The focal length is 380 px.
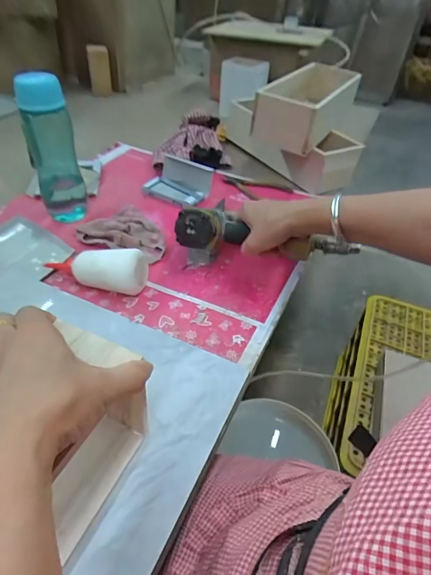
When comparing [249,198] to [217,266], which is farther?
[249,198]

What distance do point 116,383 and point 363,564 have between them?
17.3 cm

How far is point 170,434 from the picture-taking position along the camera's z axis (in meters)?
0.39

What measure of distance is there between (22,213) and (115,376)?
591 mm

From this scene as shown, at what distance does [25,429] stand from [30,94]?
54.5 centimetres

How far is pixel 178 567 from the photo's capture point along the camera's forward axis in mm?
388

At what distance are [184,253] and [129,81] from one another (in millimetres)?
1048

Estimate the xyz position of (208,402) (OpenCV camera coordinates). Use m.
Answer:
(-0.008, 0.127, 0.415)

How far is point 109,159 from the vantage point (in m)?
0.90

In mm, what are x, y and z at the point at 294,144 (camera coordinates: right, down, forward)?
(171, -311, 818)

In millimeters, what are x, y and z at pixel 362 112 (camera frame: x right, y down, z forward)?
(516, -612, 1326)

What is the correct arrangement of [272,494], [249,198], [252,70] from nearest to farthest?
[272,494] < [249,198] < [252,70]

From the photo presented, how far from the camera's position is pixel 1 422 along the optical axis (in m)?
0.19

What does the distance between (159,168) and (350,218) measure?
53.8 cm

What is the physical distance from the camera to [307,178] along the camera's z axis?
0.82 meters

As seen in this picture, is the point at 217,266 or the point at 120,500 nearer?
the point at 120,500

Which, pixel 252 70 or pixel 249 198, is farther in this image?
pixel 252 70

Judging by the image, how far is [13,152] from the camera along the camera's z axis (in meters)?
0.85

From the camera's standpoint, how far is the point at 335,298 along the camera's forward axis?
1.64 meters

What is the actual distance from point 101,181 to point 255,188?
338mm

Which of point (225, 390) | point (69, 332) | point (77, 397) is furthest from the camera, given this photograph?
point (225, 390)

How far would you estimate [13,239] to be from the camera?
641 millimetres

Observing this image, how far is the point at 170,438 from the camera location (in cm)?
38.2
